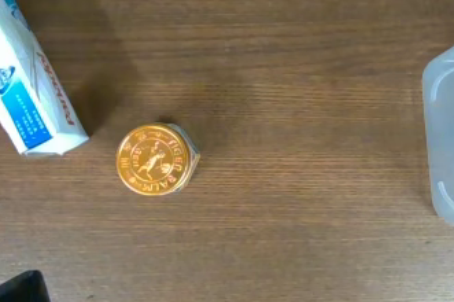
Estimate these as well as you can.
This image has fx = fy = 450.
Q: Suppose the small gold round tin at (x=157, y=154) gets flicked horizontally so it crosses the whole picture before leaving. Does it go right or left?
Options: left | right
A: right
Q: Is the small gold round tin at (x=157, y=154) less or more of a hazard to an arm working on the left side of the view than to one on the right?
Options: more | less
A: more
